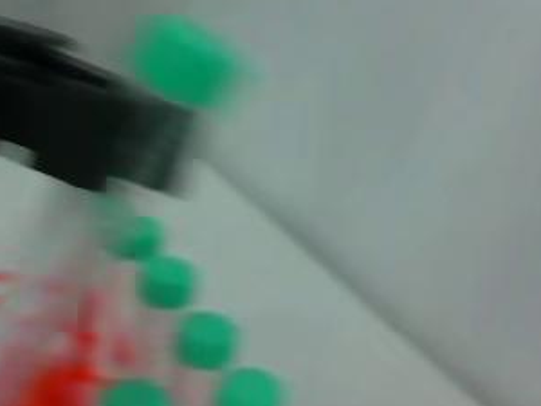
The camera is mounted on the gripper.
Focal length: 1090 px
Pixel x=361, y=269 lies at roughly 62.2 centimeters from the camera.
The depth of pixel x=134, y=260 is 38.6 centimeters.
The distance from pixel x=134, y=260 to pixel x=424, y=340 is 24.1 centimeters.
